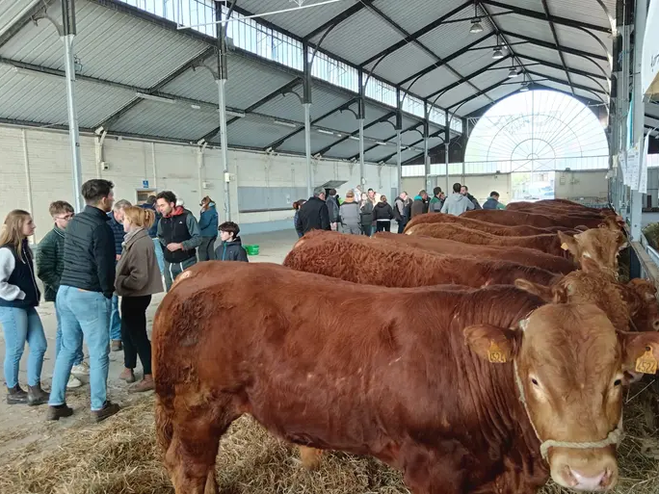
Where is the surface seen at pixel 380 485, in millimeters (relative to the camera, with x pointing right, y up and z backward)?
(321, -1517, -3171)

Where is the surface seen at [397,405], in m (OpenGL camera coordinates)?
(0.29, -0.69, -2.16)

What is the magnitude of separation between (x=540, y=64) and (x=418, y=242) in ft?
87.4

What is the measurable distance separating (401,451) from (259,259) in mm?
11467

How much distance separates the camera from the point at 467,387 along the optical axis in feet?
6.98

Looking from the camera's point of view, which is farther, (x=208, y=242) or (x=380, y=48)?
(x=380, y=48)

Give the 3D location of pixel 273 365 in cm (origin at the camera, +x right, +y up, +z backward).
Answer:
(-27, -58, -244)

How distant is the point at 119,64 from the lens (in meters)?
13.6

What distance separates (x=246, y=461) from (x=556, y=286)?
2.33 metres

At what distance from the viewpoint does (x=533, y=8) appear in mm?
18654

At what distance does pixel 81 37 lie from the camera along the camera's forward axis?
11.8m

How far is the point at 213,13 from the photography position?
13.9m

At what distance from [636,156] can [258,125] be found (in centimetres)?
1802

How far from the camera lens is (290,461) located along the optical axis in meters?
3.46

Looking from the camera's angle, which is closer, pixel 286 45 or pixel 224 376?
pixel 224 376

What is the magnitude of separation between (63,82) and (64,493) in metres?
12.9

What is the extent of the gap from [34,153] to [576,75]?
88.3 feet

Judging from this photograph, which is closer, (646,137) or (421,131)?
(646,137)

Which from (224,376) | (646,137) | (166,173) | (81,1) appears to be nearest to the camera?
(224,376)

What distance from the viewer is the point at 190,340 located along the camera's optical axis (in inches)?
105

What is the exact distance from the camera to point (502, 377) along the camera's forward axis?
2.08 meters

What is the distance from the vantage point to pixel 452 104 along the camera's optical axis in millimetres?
33663

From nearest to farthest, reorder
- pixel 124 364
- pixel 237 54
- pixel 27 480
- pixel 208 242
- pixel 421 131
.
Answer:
pixel 27 480
pixel 124 364
pixel 208 242
pixel 237 54
pixel 421 131
